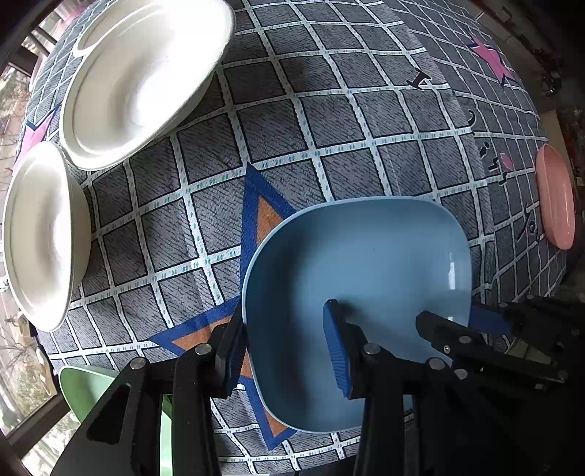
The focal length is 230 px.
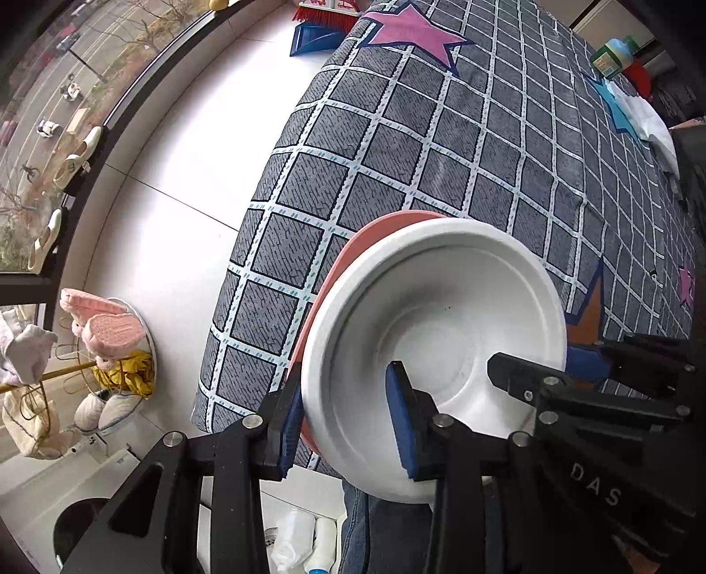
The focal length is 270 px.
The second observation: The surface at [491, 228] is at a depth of 107 mm.
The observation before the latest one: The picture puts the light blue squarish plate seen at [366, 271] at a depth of 131 mm.
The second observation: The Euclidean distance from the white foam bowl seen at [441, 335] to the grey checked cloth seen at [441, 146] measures 137 mm.
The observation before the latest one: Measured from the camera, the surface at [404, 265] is 131 mm away.
